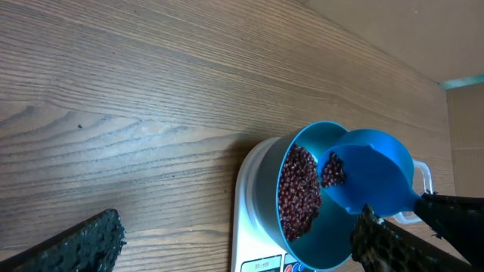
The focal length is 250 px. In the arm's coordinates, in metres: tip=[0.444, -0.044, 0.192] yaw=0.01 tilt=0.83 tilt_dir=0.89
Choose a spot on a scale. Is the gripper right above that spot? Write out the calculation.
Scale: pixel (259, 256)
Where the gripper would land: (133, 190)
Error right in the image ≈ 0.153 m
Error up in the image ≈ -0.087 m
Image right, in the arm's axes = (cos(yaw), sin(yaw)) = (cos(0.01), sin(0.01)) = (1.000, 0.010)
Image up, in the arm's axes = (-sin(yaw), cos(yaw)) = (-0.010, 1.000)
Move = error right · image right + error up · image up = 0.153 · (1.000, 0.010) + (-0.087) · (-0.010, 1.000) = (0.154, -0.085) m
New position = tip + move = (0.444, -0.044) + (0.154, -0.085) = (0.598, -0.129) m
Length of the move = √(0.154² + (-0.085)²) = 0.176 m
Lined up (within 0.02 m)? 0.176 ≥ 0.02, so no
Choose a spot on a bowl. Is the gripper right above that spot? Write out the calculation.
Bowl: pixel (320, 249)
Where the gripper would land: (133, 190)
Error right in the image ≈ 0.208 m
Error up in the image ≈ -0.074 m
Image right, in the arm's axes = (cos(yaw), sin(yaw)) = (cos(0.01), sin(0.01)) = (1.000, 0.010)
Image up, in the arm's axes = (-sin(yaw), cos(yaw)) = (-0.010, 1.000)
Move = error right · image right + error up · image up = 0.208 · (1.000, 0.010) + (-0.074) · (-0.010, 1.000) = (0.209, -0.072) m
New position = tip + move = (0.444, -0.044) + (0.209, -0.072) = (0.653, -0.116) m
Length of the move = √(0.209² + (-0.072)²) = 0.221 m
Lined up (within 0.02 m)? 0.221 ≥ 0.02, so no
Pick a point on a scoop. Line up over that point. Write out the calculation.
Scoop: pixel (375, 157)
Where the gripper would land: (133, 190)
Error right in the image ≈ 0.172 m
Error up in the image ≈ 0.035 m
Image right, in the arm's axes = (cos(yaw), sin(yaw)) = (cos(0.01), sin(0.01)) = (1.000, 0.010)
Image up, in the arm's axes = (-sin(yaw), cos(yaw)) = (-0.010, 1.000)
Move = error right · image right + error up · image up = 0.172 · (1.000, 0.010) + 0.035 · (-0.010, 1.000) = (0.172, 0.037) m
New position = tip + move = (0.444, -0.044) + (0.172, 0.037) = (0.616, -0.007) m
Length of the move = √(0.172² + 0.037²) = 0.176 m
Already lined up (within 0.02 m)? 0.176 ≥ 0.02, so no
